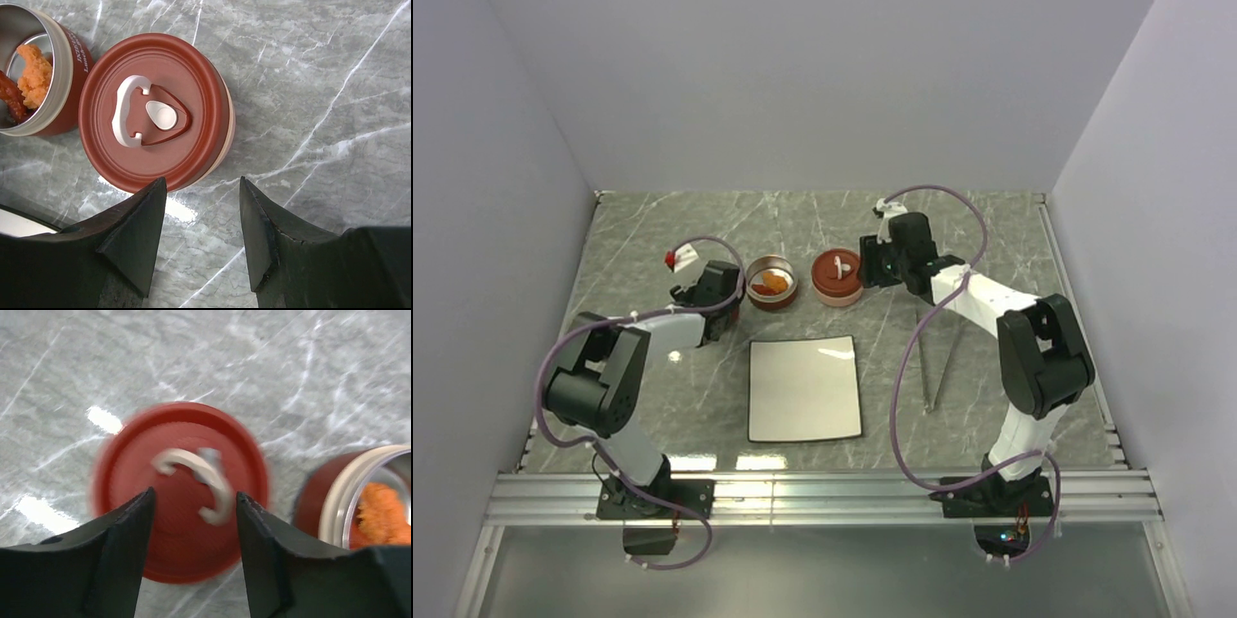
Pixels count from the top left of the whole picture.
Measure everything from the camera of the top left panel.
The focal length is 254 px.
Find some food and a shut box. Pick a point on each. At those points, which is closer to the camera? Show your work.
Food: pixel (35, 64), depth ~ 23.1 cm
Shut box: pixel (212, 138), depth ~ 16.2 cm
Compare the depths: 16.2 < 23.1
Closer to the camera: shut box
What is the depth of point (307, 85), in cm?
21.7
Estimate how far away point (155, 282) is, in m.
0.249
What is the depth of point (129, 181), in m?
0.181
